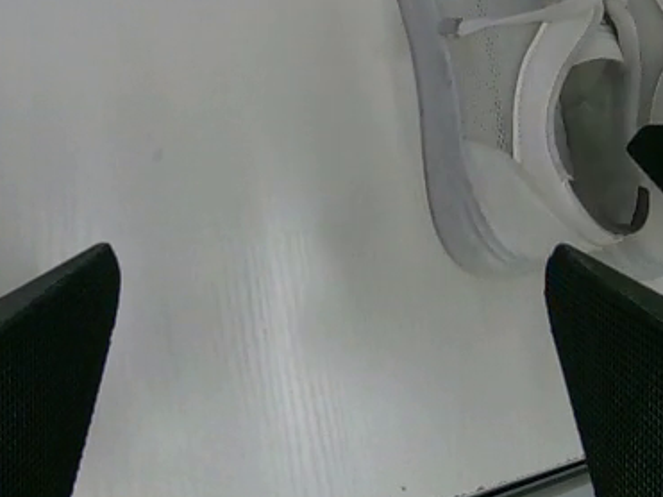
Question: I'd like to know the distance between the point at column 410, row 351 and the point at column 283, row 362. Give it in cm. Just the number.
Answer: 6.1

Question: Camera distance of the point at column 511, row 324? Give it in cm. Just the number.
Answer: 35.0

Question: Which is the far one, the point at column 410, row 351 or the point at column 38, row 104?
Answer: point at column 410, row 351

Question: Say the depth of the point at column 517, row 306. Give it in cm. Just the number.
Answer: 35.1

